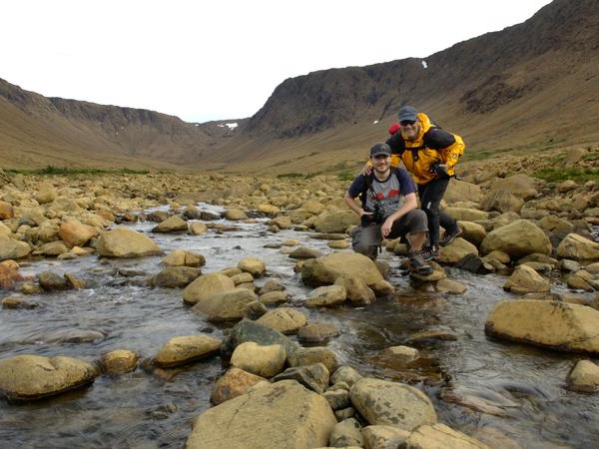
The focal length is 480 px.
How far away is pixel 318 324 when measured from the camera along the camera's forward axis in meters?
5.91

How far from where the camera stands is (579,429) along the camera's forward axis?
364cm

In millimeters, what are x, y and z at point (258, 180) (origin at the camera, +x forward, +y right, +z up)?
(51002, -4360, 4696)

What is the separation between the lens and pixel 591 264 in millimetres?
8526

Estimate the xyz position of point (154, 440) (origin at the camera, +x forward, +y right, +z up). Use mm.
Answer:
(3693, -1105, -1646)

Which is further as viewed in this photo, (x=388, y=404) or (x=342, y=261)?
(x=342, y=261)

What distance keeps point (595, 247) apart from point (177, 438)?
8.84 meters

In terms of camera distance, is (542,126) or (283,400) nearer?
(283,400)

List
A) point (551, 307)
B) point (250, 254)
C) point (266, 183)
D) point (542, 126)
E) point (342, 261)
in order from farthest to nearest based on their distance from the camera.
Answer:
point (542, 126), point (266, 183), point (250, 254), point (342, 261), point (551, 307)

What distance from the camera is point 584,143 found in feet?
157

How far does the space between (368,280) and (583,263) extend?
14.6ft

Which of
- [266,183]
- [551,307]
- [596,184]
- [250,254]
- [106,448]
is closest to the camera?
[106,448]

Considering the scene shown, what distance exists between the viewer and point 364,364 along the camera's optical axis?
4945mm

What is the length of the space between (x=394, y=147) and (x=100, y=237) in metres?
7.04

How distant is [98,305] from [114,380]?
9.33ft

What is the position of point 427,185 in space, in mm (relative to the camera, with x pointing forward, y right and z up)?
(8717, 2342, 719)

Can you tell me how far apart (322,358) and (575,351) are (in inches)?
105

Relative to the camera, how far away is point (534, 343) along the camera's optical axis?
5202mm

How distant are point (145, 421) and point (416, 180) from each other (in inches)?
256

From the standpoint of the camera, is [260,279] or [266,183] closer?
[260,279]

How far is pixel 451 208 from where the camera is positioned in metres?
13.4

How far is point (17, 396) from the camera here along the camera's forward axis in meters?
4.32

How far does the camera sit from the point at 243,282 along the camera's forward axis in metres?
8.29
